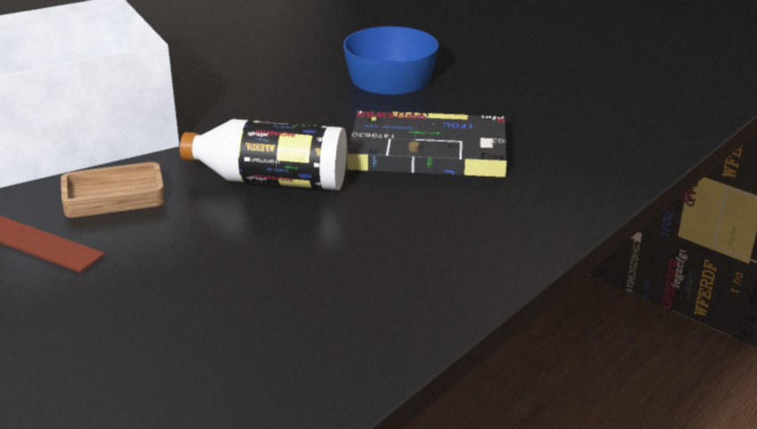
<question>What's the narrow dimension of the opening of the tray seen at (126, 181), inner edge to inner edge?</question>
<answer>Roughly 2 in.</answer>
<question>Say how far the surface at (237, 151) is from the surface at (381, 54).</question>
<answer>Roughly 15 in.</answer>
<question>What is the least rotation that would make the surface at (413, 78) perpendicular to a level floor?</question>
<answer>Roughly 13 degrees.</answer>
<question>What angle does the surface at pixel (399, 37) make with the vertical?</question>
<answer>Roughly 9 degrees.</answer>
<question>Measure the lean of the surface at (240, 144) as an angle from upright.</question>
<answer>Roughly 41 degrees.</answer>
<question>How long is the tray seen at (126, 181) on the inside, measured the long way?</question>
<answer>Roughly 4 in.</answer>
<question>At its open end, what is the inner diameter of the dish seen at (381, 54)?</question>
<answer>Roughly 5 in.</answer>
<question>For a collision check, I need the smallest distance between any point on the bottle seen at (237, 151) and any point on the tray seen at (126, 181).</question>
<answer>Roughly 1 in.</answer>
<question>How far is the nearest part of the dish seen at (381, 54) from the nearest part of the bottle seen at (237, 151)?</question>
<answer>Roughly 8 in.</answer>
